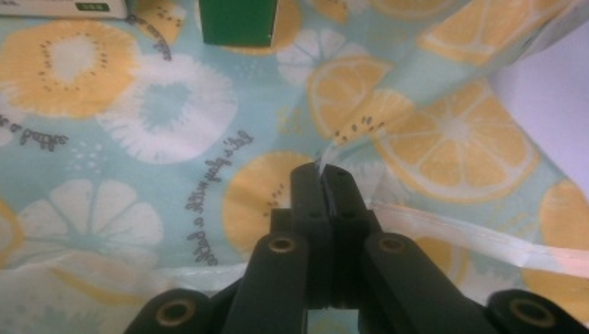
Which one is farther, camera-wise: the surface at (481, 160) or the surface at (45, 112)? -> The surface at (481, 160)
From the camera's point of view, is the surface at (251, 206) or the surface at (387, 247) farther away? -> The surface at (251, 206)
Tell me the distance between the surface at (387, 247) and the green box at pixel (239, 14). -> 9.9 cm
Check which of the green box at pixel (239, 14) and the surface at (303, 239) is farther from the camera. -> The green box at pixel (239, 14)
